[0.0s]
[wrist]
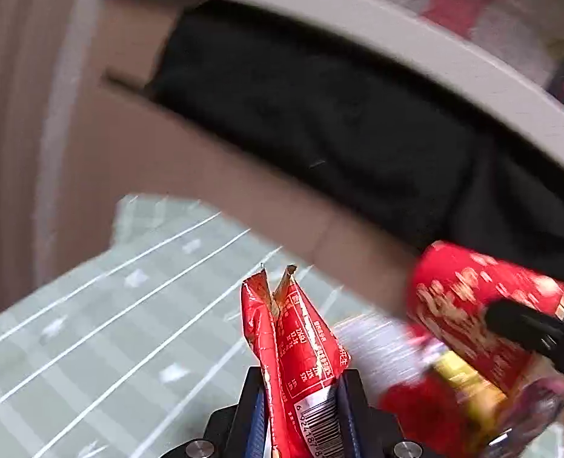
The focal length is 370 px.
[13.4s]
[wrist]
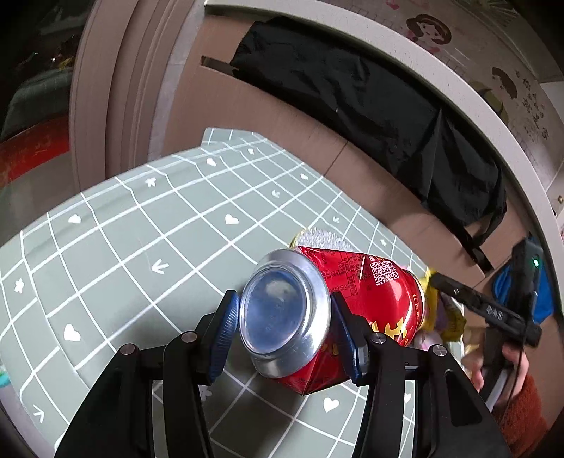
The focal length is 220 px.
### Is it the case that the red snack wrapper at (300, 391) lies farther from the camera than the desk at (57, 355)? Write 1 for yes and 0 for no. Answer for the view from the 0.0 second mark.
0

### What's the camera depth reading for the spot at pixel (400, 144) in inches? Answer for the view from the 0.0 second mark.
Around 15.1 inches

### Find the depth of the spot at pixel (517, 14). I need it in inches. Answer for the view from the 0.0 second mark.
Around 27.6 inches

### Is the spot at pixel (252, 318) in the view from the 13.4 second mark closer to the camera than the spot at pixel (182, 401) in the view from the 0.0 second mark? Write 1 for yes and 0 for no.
1

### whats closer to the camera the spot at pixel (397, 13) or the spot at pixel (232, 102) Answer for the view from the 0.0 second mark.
The spot at pixel (397, 13)

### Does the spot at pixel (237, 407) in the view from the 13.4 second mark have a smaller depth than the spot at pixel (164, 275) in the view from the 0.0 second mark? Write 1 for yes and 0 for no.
1

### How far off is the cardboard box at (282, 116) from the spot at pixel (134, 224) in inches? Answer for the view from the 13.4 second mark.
Around 14.0 inches

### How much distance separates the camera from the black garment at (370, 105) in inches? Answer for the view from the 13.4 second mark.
Around 11.8 inches

